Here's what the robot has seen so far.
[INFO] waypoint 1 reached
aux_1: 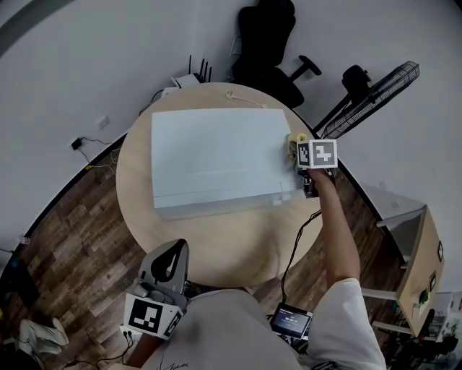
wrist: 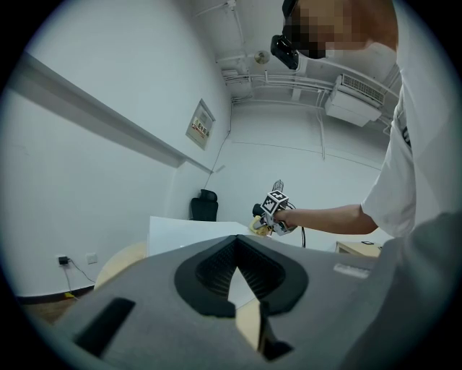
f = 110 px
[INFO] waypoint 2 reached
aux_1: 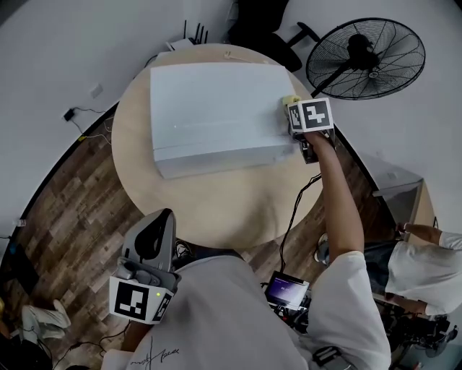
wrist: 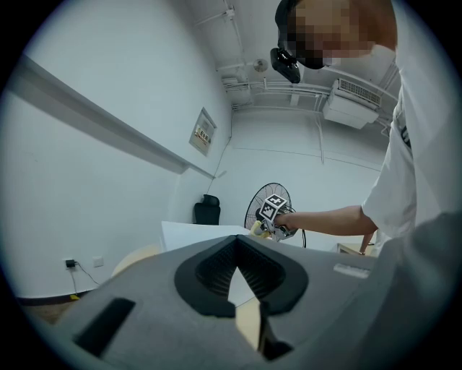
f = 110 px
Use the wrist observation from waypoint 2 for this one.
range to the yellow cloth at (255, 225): 0.48 m
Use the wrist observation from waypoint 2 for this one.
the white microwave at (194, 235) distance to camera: 0.36 m
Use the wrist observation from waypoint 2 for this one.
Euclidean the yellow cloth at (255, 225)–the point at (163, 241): 0.37 m
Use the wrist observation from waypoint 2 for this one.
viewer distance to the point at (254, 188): 1.78 m
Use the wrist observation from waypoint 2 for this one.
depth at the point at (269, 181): 1.74 m
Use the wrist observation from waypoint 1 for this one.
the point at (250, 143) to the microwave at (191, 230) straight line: 1.79 m
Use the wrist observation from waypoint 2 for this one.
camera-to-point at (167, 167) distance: 1.12 m
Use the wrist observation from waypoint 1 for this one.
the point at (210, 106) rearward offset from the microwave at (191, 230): 1.01 m
